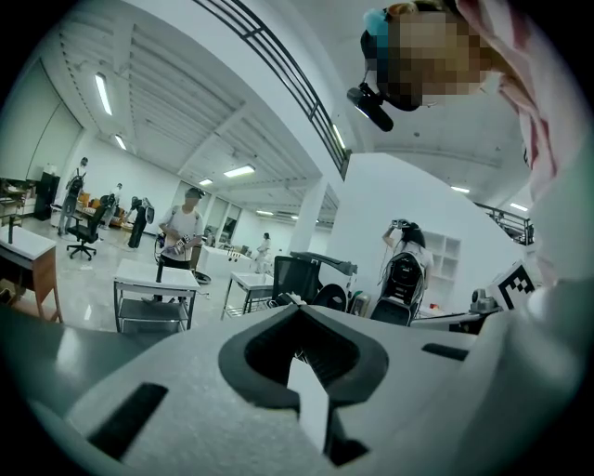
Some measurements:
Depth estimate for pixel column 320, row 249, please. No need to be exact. Approximately 487 centimeters.
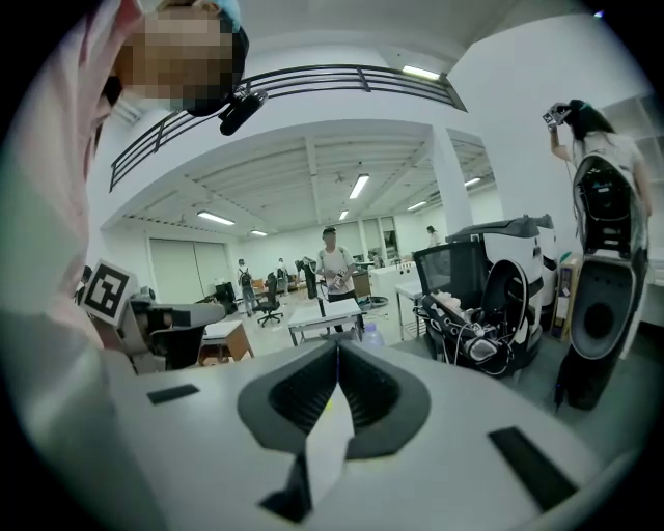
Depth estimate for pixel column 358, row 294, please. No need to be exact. Approximately 376 centimeters.
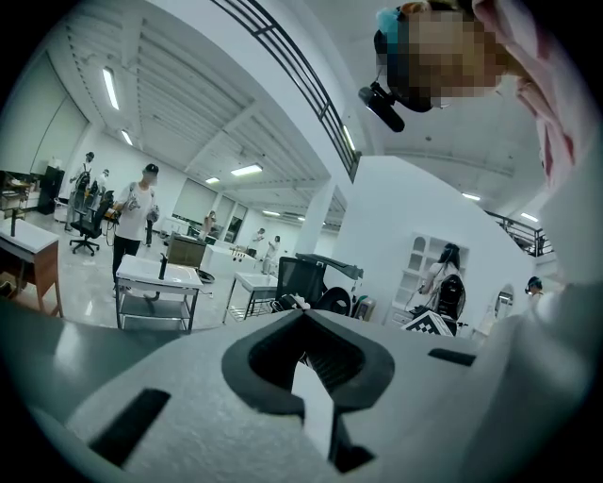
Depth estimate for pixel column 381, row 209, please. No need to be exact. Approximately 248 centimeters.
